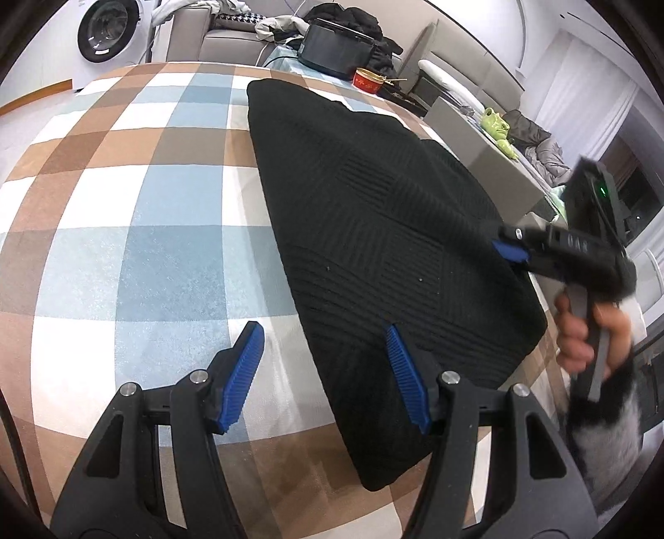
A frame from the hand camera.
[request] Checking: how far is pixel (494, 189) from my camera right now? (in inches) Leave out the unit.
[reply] 30
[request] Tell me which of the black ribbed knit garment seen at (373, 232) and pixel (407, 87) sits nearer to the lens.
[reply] black ribbed knit garment seen at (373, 232)
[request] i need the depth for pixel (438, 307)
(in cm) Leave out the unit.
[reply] 17
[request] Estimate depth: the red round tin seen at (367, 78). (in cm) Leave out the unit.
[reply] 85
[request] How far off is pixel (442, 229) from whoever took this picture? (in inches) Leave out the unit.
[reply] 8
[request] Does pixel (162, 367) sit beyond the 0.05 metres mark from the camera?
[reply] yes
